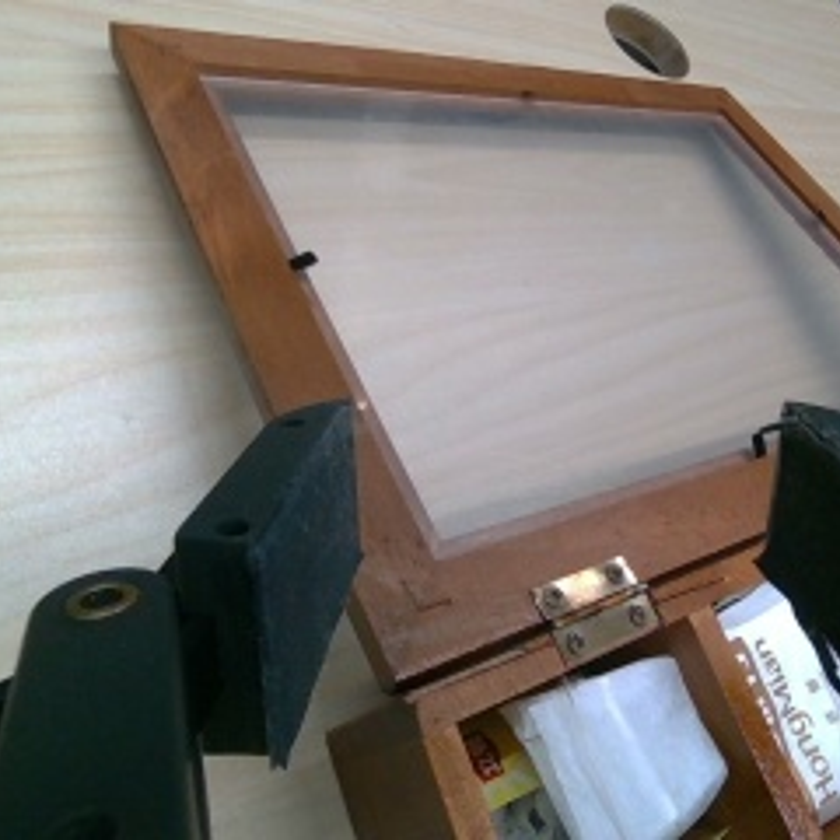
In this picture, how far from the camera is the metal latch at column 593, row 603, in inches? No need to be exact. roughly 6 inches
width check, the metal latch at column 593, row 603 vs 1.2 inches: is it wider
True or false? false
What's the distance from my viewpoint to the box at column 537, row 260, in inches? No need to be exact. roughly 10 inches
